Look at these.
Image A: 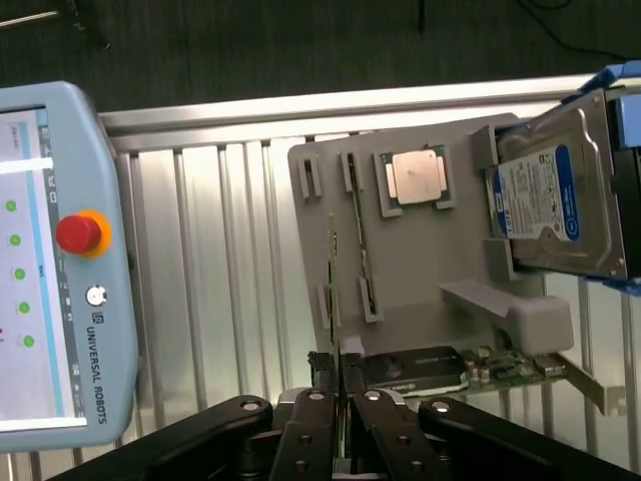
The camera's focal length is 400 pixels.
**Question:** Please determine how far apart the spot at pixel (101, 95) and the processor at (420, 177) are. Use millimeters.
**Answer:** 1189 millimeters

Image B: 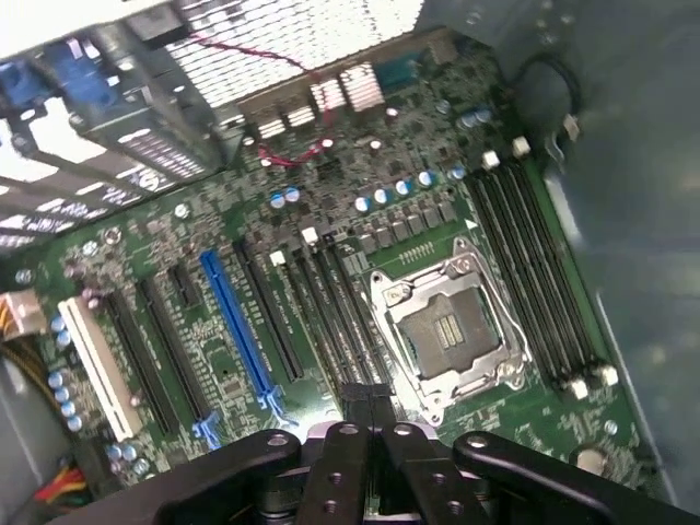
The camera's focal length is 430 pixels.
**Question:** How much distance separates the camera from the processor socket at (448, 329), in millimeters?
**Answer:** 264 millimeters

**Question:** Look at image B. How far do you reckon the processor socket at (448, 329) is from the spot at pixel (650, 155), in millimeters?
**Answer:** 137 millimeters

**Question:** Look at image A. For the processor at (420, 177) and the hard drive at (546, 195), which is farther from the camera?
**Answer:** the processor

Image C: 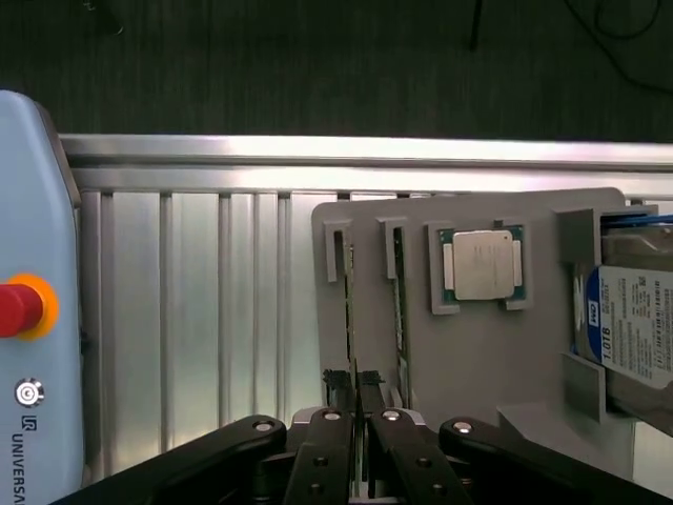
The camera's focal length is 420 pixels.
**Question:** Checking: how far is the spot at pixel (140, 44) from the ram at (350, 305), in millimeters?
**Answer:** 1153 millimeters

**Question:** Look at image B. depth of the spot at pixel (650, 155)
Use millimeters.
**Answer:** 183 millimeters

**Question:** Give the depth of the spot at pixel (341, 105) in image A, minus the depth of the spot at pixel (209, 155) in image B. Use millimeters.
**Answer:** 121 millimeters

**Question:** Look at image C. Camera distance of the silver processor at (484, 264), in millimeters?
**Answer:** 257 millimeters

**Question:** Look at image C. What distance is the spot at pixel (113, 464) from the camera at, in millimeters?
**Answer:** 281 millimeters

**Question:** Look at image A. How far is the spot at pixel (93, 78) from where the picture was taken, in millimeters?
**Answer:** 1175 millimeters

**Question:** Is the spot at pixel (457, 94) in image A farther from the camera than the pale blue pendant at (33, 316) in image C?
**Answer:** yes

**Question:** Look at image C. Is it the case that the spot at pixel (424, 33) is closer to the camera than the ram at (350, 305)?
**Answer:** no

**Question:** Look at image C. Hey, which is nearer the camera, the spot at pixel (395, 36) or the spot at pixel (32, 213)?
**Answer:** the spot at pixel (32, 213)

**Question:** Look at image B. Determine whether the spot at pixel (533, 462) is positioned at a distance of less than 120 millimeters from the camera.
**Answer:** yes

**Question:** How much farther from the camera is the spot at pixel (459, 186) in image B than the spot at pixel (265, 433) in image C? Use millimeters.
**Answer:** 169 millimeters

